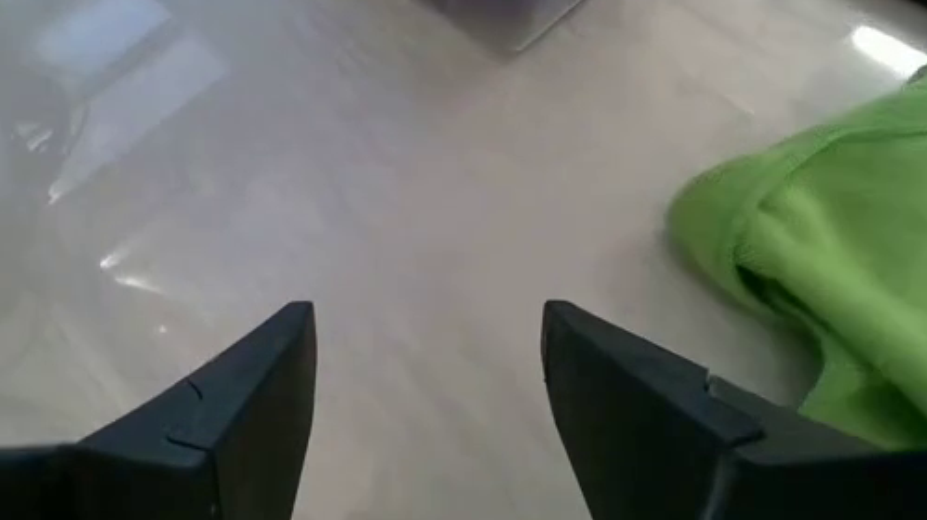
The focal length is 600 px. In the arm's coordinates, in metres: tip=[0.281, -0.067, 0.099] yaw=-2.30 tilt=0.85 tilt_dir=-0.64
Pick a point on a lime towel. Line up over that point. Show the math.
Lime towel: pixel (816, 223)
Where the gripper would land: (441, 427)
Error right in the picture ≈ 0.127 m
Error up in the picture ≈ 0.059 m
Picture right, in the arm's axes = (cos(yaw), sin(yaw)) = (cos(-2.30), sin(-2.30)) = (-0.666, -0.746)
Picture up, in the arm's axes = (-sin(yaw), cos(yaw)) = (0.746, -0.666)
Move = error right × picture right + error up × picture up = 0.127 × (-0.666, -0.746) + 0.059 × (0.746, -0.666) = (-0.041, -0.134) m
New position = tip + move = (0.281, -0.067) + (-0.041, -0.134) = (0.240, -0.201) m
Length of the move = √((-0.041)² + (-0.134)²) = 0.140 m
Already lined up (within 0.02 m)? 0.140 ≥ 0.02, so no
